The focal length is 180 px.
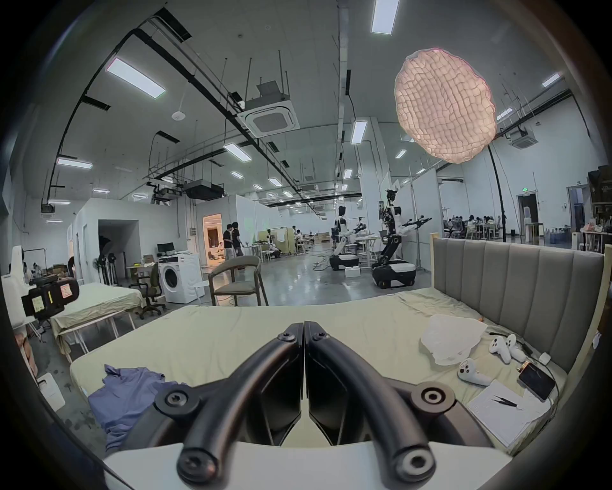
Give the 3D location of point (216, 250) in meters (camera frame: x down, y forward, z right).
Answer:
(0.217, 7.650, -4.103)

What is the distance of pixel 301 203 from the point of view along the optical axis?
8252mm

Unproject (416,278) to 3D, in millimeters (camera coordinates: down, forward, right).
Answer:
(573, 2735, 1911)

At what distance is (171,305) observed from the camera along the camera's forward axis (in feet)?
8.225

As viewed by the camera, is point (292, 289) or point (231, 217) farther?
point (231, 217)

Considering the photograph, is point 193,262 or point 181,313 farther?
point 193,262

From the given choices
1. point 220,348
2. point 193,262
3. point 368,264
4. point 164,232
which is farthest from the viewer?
point 164,232

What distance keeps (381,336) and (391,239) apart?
90.18 inches

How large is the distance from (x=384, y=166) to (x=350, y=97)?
2.697 m

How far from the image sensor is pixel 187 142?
548.6cm

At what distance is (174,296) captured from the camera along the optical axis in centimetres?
260.6

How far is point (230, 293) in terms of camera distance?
1813mm

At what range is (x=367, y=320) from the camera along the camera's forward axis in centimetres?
85.6

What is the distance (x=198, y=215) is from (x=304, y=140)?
590.6 centimetres

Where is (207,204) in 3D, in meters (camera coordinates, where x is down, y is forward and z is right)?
(-1.887, 7.467, -4.544)

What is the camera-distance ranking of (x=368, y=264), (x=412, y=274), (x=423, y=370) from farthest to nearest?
(x=368, y=264) → (x=412, y=274) → (x=423, y=370)

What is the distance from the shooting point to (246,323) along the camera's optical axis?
3.139 feet

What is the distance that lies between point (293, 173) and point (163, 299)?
8002mm

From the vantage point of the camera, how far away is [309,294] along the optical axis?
295.6cm

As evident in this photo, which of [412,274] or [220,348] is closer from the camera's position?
[220,348]

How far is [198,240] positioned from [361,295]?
776.2 cm

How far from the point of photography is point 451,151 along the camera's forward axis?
2.994 ft

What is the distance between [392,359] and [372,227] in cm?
584.7
